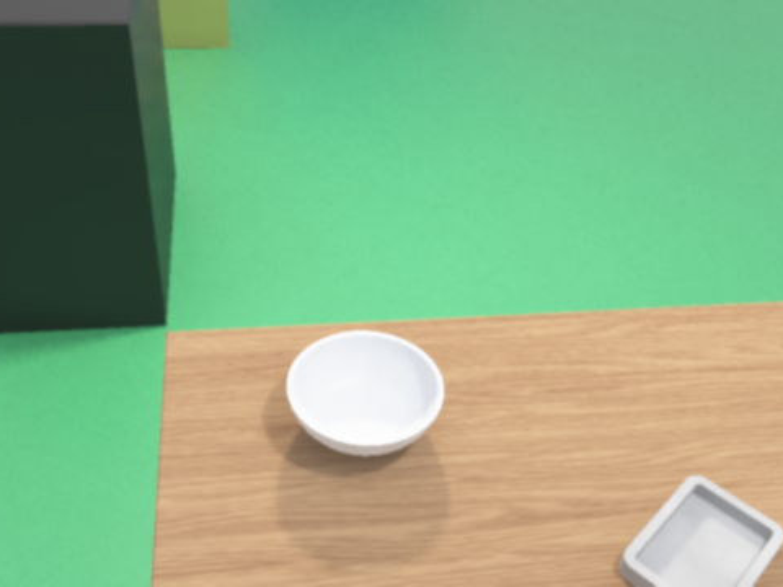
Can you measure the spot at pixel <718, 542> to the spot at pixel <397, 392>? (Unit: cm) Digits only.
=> 27.1
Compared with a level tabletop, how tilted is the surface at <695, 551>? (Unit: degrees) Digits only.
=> 0
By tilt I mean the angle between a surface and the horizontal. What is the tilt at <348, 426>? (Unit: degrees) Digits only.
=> 0
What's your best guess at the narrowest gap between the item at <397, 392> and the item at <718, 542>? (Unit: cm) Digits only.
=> 16.7
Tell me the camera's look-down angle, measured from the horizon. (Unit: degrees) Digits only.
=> 40
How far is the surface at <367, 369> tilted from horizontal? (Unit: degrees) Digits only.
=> 44
